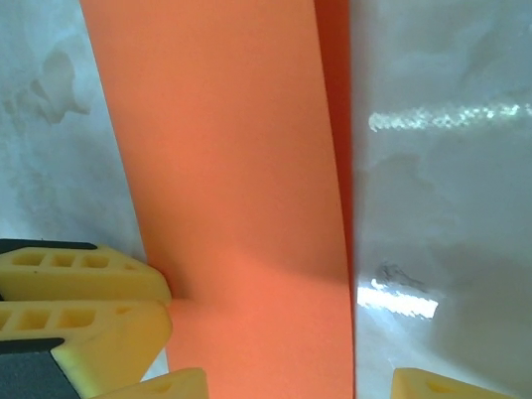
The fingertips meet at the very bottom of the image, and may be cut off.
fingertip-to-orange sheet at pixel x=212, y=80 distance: 87 millimetres.
